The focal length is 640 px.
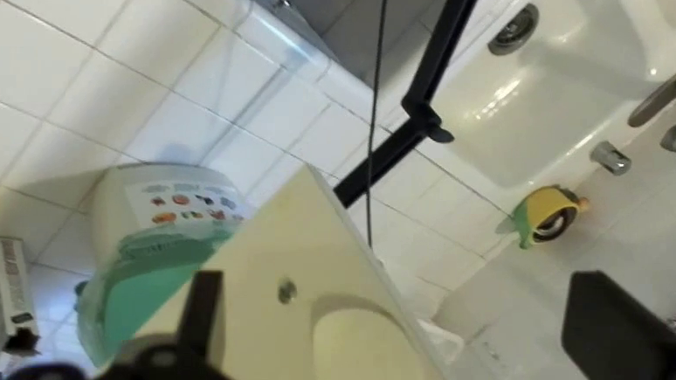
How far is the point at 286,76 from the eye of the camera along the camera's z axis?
861mm

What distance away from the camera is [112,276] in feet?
2.254

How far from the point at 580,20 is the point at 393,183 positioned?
44.1 centimetres

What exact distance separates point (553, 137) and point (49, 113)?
93.1 cm

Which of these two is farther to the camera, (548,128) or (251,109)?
(548,128)

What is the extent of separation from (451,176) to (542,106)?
0.225 metres

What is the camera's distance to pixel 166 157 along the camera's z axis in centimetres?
85.8

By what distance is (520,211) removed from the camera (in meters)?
1.355

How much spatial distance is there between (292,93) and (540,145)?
0.599 m

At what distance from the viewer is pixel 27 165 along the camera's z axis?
766mm

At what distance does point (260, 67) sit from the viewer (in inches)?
32.78

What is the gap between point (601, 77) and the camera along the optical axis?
4.099ft

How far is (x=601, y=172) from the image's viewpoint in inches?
54.09

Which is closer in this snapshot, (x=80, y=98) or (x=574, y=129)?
(x=80, y=98)

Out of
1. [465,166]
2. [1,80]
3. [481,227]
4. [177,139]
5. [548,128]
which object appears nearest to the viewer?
[1,80]

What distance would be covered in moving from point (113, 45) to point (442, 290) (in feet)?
3.206

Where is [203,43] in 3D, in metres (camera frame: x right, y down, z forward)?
(-0.162, -0.177, 0.770)

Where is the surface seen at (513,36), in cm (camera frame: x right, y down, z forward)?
(30.3, -26.6, 116.6)

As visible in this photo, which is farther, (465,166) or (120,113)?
(465,166)

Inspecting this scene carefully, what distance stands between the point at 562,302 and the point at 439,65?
79.9 cm

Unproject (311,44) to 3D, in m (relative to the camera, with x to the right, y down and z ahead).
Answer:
(-0.036, -0.189, 0.847)

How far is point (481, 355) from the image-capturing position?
1409 millimetres

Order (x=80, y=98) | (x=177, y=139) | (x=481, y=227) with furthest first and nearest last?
(x=481, y=227), (x=177, y=139), (x=80, y=98)
